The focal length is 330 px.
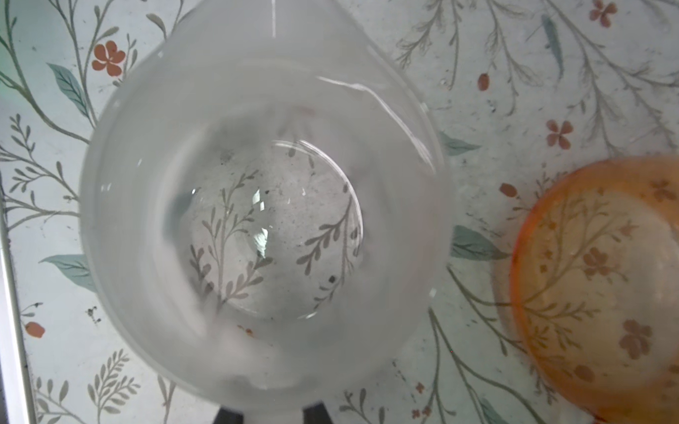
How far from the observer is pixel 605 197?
179 millimetres

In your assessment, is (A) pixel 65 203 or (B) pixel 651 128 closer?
(A) pixel 65 203

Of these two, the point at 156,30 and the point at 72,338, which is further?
the point at 156,30

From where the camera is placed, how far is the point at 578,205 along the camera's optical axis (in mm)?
177

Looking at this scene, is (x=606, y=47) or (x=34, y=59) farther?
(x=606, y=47)

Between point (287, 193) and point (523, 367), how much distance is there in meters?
0.129

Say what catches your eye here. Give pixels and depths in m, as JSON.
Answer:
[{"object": "orange server", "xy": [618, 288], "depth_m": 0.181}, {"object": "upright frosted jug", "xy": [262, 187], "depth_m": 0.153}]

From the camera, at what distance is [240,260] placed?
0.150 metres

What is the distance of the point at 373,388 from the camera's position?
6.03 inches

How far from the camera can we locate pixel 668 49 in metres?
0.198

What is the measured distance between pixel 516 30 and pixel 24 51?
0.238 m

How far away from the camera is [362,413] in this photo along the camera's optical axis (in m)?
0.151

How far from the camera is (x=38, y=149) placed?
131mm

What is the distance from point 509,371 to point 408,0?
6.68 inches

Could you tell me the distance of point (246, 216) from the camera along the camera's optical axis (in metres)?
0.151

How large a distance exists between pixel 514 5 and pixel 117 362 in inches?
9.66

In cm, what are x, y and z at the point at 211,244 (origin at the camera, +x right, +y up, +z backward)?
(-6.1, -1.4, -14.8)

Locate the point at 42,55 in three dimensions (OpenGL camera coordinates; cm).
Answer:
(-14.0, 7.0, -13.5)
